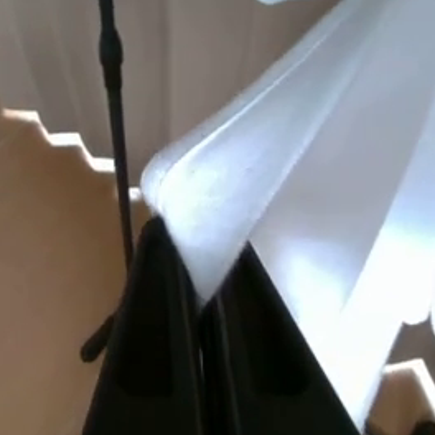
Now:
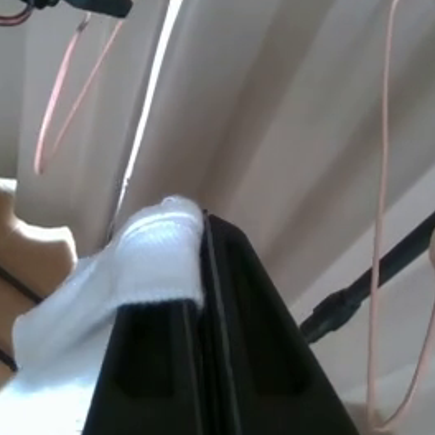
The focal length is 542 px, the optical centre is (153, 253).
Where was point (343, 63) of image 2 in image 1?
out of view
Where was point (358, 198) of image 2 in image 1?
out of view
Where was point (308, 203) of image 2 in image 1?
out of view
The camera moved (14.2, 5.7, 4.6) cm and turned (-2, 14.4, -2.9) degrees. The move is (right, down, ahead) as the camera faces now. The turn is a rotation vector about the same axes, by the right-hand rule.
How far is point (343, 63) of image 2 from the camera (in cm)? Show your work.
Same point in image 1: out of view, so can't triangulate
Depth by eye ~ 65.5 cm
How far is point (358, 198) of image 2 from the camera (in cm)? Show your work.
Same point in image 1: out of view, so can't triangulate
Depth by eye ~ 77.8 cm
